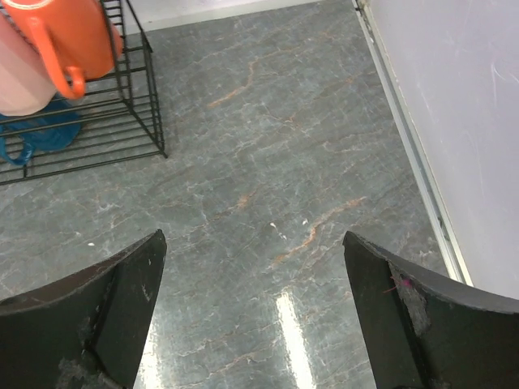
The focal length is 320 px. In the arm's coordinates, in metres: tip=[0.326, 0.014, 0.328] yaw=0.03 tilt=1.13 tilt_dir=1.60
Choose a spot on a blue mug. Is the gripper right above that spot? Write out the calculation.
Blue mug: pixel (51, 139)
Spot straight below the gripper: (258, 267)
Offset right in the picture ~ -0.300 m
Offset up in the picture ~ 0.182 m
Picture right, in the arm's axes = (cos(yaw), sin(yaw)) = (cos(0.03), sin(0.03)) = (1.000, 0.030)
Picture up, in the arm's axes = (-sin(yaw), cos(yaw)) = (-0.030, 1.000)
Move = offset right * picture right + offset up * picture up = -0.300 * (1.000, 0.030) + 0.182 * (-0.030, 1.000) = (-0.305, 0.173) m
Target = tip + move = (0.326, 0.014) + (-0.305, 0.173) = (0.021, 0.187) m
Length of the move = sqrt((-0.305)**2 + 0.173**2) = 0.351 m
Lined up (within 0.02 m)? 0.351 >= 0.02, so no
